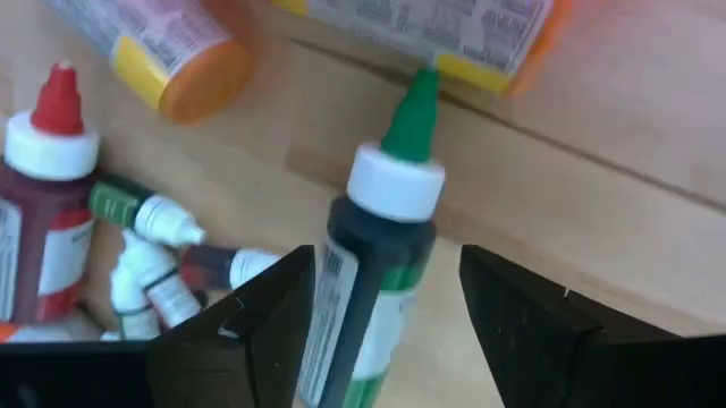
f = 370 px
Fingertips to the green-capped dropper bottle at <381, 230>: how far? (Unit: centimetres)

1.3 cm

